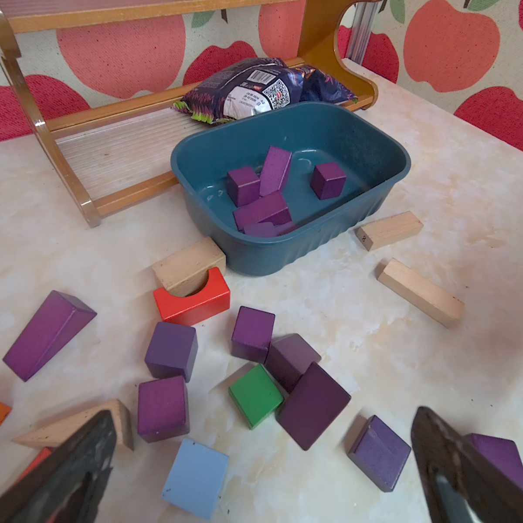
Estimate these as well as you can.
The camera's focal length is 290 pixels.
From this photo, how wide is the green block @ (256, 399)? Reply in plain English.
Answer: It's about 1.1 inches across.
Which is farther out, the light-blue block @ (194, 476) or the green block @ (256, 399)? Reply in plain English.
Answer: That's the green block.
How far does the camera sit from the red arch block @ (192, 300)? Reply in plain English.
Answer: I'd estimate 9.4 inches.
